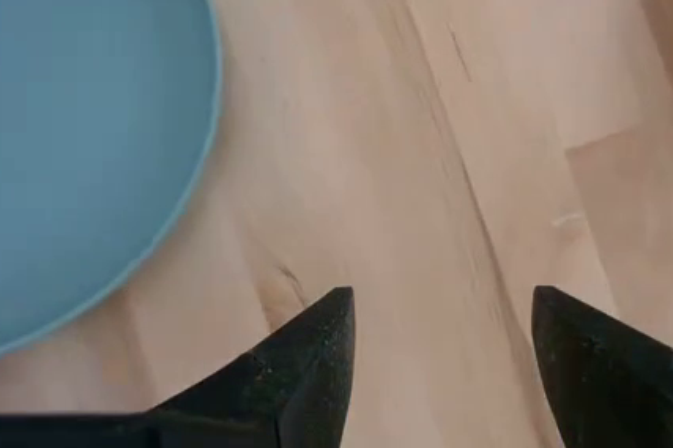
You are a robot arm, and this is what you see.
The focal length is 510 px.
Using the gripper's own axes, the move from the fingertips to the plate located at x=29, y=136 is 0.13 m to the left, 0.02 m up and 0.07 m forward.
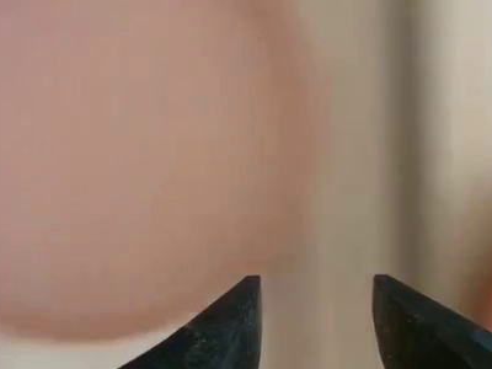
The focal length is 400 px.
Using the gripper's own axes, the move from the fingertips to the tan plate located at x=78, y=158 is 0.10 m to the left, 0.02 m up and 0.07 m forward.
